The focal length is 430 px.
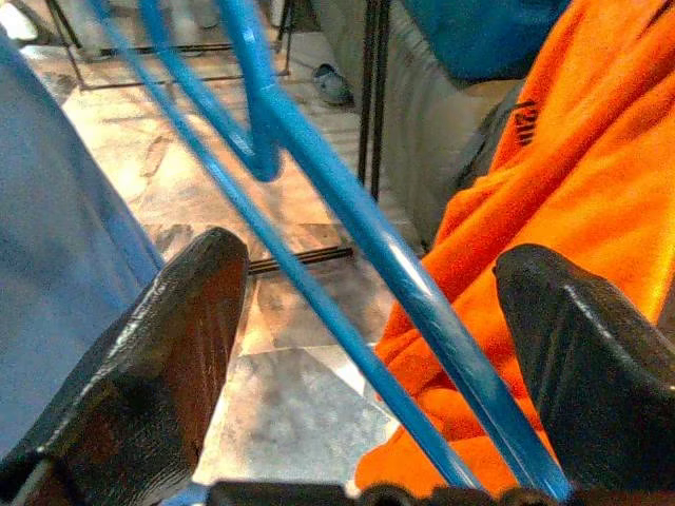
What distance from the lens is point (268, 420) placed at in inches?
30.37

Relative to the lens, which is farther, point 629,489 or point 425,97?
point 425,97

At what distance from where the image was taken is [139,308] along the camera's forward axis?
6.7 centimetres

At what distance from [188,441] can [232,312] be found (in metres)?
0.03

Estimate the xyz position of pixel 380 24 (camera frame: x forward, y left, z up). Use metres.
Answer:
(0.709, -0.071, 0.373)

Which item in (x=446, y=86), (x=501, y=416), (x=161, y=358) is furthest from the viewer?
(x=446, y=86)

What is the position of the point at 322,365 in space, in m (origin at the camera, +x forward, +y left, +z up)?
(0.847, 0.030, -0.228)

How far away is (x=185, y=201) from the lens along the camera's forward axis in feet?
3.25

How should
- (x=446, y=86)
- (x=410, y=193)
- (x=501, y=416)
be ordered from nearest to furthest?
(x=501, y=416), (x=446, y=86), (x=410, y=193)

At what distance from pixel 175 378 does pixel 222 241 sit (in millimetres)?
35

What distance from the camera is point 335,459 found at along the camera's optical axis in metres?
0.75

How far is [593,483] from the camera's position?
71mm

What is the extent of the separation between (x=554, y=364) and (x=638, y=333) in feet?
0.06

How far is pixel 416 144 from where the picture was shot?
84.5 cm

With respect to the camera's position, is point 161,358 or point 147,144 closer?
point 161,358

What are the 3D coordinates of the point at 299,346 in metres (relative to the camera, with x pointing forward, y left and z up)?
(0.858, 0.077, -0.193)

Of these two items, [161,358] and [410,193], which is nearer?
[161,358]

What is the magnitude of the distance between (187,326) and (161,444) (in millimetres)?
18

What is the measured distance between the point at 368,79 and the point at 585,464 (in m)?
0.77

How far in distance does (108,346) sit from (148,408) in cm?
1.1

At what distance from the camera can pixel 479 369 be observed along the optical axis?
0.09 meters

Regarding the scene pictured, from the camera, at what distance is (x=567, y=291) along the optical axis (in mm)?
75

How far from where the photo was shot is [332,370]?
0.84 metres
